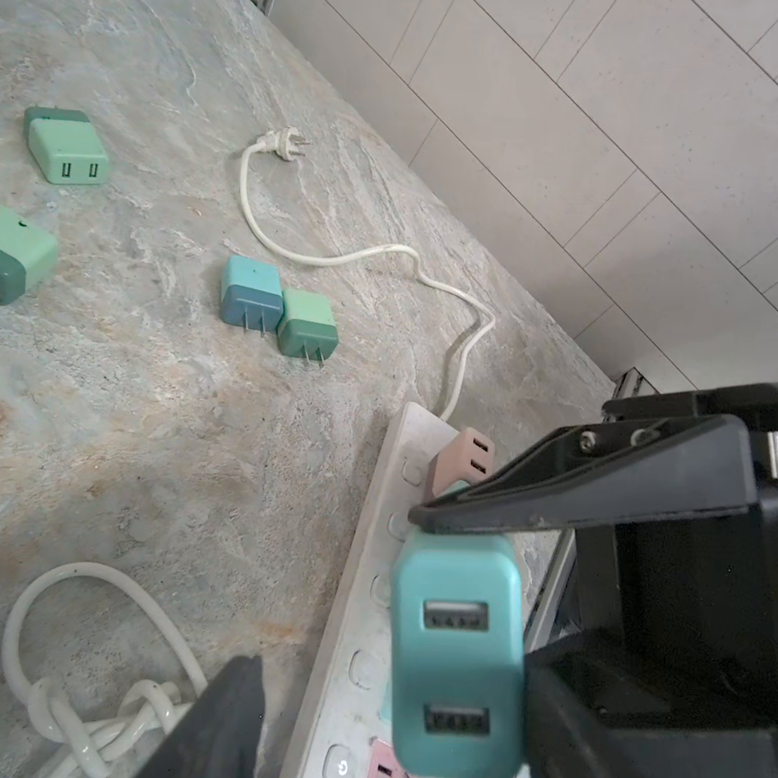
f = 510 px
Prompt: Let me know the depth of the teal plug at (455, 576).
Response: It's about 10.2 centimetres away.

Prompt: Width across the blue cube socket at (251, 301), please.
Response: 4.4 centimetres

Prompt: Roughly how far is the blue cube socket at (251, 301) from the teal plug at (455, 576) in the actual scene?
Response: The distance is about 31.0 centimetres.

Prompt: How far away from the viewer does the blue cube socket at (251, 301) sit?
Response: Depth: 37.4 centimetres.

